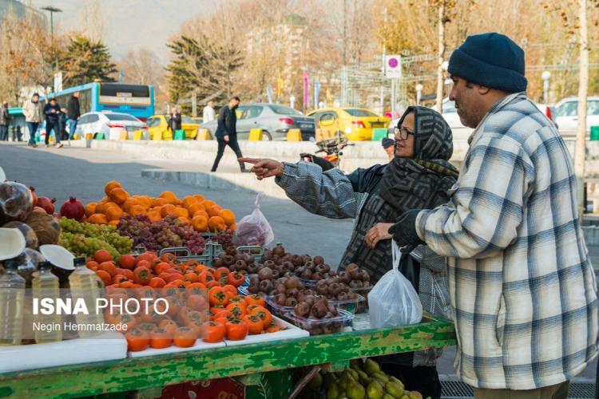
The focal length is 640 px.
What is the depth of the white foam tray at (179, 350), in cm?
214.5
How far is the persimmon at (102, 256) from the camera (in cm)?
304.8
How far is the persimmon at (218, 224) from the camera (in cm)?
469.9
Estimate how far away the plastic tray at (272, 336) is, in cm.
233.2
